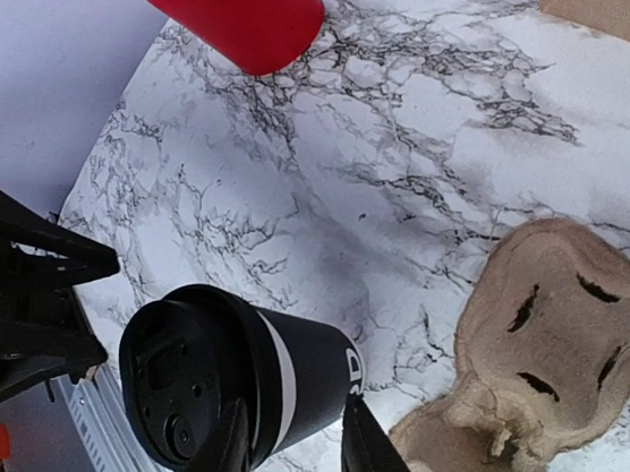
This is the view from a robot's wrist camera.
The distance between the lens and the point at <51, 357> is 11.3 centimetres.
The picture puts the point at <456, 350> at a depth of 19.4 centimetres.
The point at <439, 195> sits 22.8 centimetres from the camera.
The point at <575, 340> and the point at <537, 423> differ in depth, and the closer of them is the point at <575, 340>.
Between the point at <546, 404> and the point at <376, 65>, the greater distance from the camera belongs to the point at <376, 65>.
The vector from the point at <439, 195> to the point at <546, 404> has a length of 13.5 centimetres.
